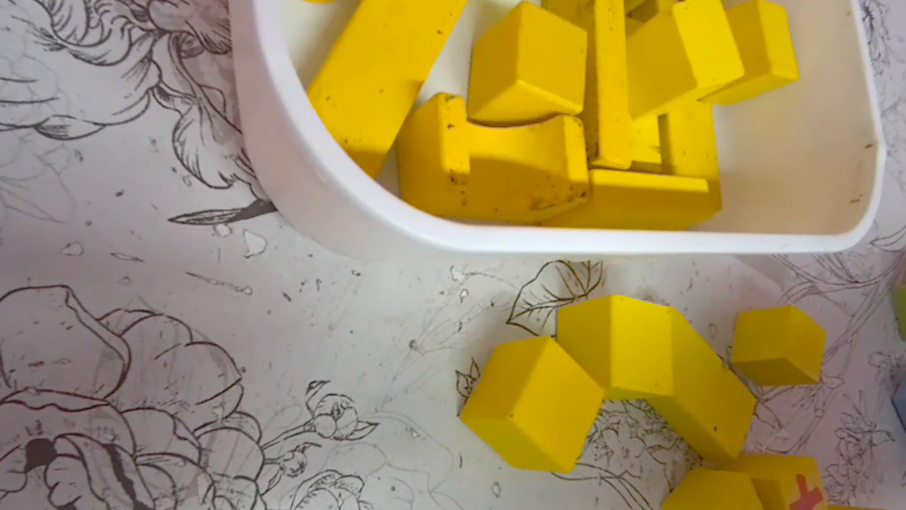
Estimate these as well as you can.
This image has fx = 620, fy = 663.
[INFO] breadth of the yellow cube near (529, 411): 3.8cm
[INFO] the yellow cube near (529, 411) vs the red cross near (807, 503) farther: the red cross
